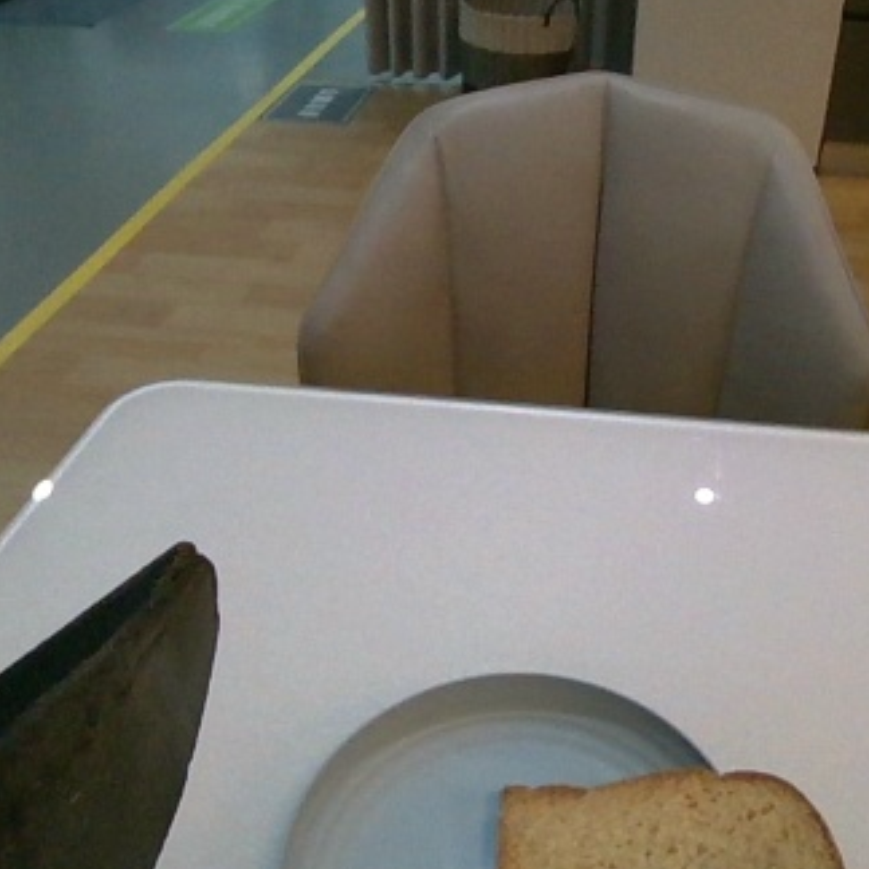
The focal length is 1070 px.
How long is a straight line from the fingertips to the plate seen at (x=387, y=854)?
404 millimeters

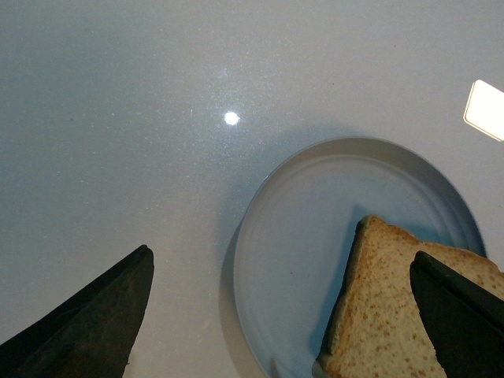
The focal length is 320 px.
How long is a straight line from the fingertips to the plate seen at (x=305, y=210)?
135 millimeters

